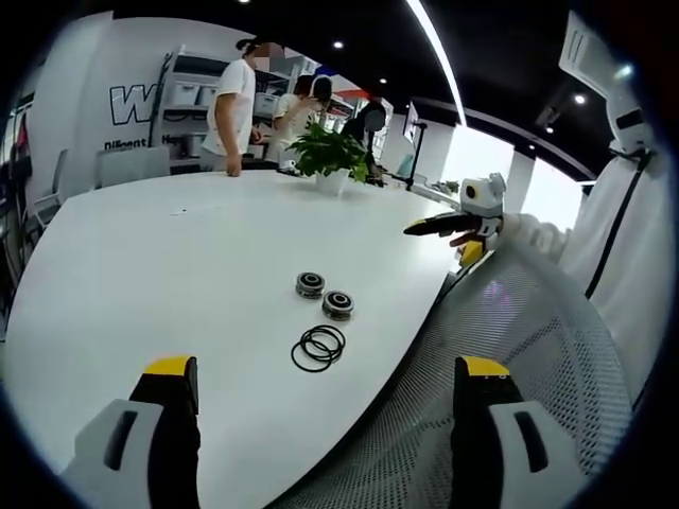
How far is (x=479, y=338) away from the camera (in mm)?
208

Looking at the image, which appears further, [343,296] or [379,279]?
[379,279]

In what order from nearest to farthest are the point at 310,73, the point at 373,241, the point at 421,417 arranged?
1. the point at 421,417
2. the point at 373,241
3. the point at 310,73

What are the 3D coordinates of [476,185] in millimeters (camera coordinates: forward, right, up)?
(302, 236, 123)

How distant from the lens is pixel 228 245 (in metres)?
0.390

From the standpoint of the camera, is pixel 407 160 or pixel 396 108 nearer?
pixel 407 160

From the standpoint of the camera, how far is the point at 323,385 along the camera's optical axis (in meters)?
0.196

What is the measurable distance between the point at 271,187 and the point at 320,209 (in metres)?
0.313

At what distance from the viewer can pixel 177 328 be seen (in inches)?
7.92

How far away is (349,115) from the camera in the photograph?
136.52 inches

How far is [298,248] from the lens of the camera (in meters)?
0.439

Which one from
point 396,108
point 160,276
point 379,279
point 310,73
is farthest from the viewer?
point 396,108

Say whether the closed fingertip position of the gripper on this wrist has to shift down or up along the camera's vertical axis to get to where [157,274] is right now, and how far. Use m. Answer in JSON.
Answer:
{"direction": "up", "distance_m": 0.035}

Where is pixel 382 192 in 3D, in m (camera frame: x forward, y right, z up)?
(1.422, 0.319, 0.443)

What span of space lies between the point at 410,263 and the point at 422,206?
0.989 metres

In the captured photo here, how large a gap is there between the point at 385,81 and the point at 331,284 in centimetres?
520.3

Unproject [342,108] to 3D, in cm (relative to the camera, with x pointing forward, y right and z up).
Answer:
(324.9, 13.3, 260.1)

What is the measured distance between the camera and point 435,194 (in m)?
3.342

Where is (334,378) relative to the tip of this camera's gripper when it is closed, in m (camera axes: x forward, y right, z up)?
(0.091, -0.003, -0.063)

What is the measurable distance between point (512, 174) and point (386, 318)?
5.760m

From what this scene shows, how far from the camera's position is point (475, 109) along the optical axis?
124.44 inches

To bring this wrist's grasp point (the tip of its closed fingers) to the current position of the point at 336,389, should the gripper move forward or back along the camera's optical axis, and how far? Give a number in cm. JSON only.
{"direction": "forward", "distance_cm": 7.8}

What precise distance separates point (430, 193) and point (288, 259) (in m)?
3.577

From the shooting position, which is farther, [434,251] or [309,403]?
[434,251]

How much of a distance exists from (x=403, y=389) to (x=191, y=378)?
22.6 cm

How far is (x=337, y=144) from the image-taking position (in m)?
0.844

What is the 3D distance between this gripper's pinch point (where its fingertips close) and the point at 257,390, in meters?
0.113
